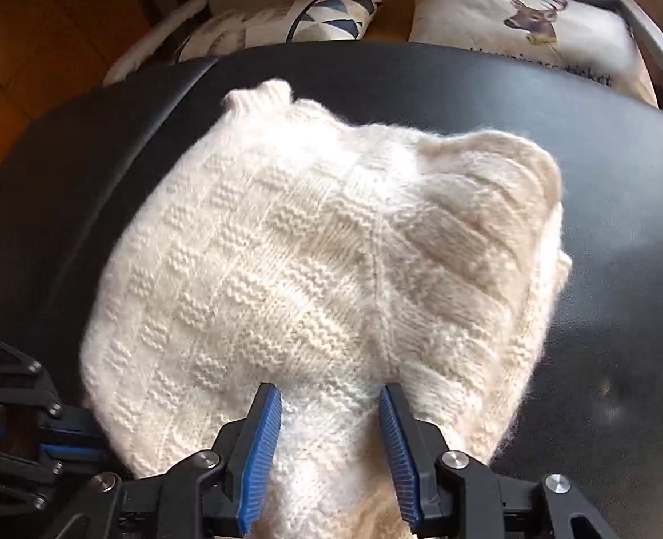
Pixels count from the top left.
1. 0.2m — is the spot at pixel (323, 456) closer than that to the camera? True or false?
True.
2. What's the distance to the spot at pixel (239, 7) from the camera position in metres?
~0.724m.
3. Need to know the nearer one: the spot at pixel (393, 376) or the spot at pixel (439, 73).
The spot at pixel (393, 376).
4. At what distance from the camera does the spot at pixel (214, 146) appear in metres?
~0.198m.
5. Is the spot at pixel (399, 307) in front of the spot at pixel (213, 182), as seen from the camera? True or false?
True.
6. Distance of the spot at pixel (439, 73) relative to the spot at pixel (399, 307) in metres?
~0.268m.
